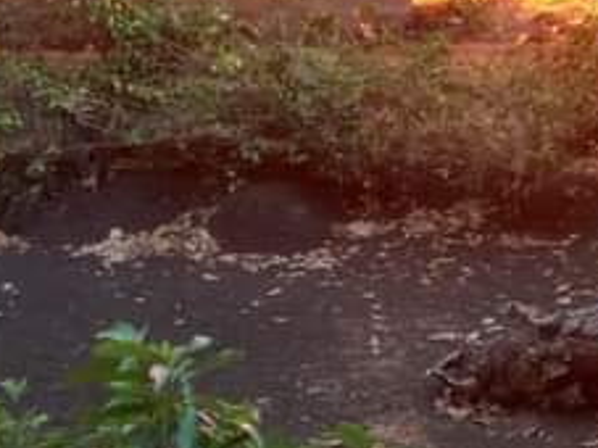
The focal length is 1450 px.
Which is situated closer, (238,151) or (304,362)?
(304,362)

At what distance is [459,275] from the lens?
355 inches

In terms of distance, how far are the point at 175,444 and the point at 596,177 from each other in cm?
847

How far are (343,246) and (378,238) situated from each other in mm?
281

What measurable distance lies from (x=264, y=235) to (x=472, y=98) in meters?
1.74

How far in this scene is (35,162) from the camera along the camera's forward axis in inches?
391

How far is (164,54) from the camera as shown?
10768 millimetres

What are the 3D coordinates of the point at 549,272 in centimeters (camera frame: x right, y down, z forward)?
(157, 31, 904)

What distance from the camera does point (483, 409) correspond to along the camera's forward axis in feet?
22.1

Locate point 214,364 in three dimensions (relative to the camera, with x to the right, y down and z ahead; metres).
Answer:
(-0.13, 0.23, 2.43)

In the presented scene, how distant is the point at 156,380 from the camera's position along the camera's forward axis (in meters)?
2.25

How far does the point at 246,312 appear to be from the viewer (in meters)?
8.44

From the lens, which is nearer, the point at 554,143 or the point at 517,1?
the point at 554,143

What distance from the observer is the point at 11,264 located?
370 inches

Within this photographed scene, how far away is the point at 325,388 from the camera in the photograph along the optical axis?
23.6 feet

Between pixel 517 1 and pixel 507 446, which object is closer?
pixel 507 446

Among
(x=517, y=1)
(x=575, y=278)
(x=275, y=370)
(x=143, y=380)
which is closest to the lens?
(x=143, y=380)

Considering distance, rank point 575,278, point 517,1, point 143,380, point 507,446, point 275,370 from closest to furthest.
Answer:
point 143,380 < point 507,446 < point 275,370 < point 575,278 < point 517,1

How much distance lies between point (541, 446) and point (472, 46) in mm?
14650

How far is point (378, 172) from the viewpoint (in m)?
10.2

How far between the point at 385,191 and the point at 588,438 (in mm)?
4204

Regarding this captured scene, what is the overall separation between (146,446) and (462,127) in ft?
25.2

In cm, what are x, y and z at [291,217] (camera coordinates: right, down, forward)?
(-5, -5, 993)
